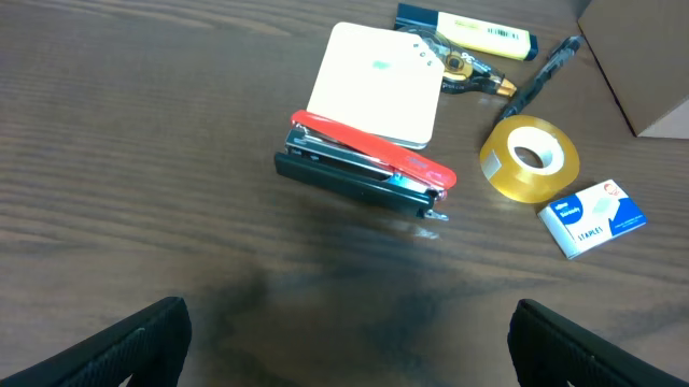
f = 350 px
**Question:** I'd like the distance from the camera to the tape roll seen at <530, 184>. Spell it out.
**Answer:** eight inches

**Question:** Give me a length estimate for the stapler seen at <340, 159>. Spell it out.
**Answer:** four inches

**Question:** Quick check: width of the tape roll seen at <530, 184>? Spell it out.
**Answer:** two inches

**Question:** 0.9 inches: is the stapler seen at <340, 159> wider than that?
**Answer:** yes

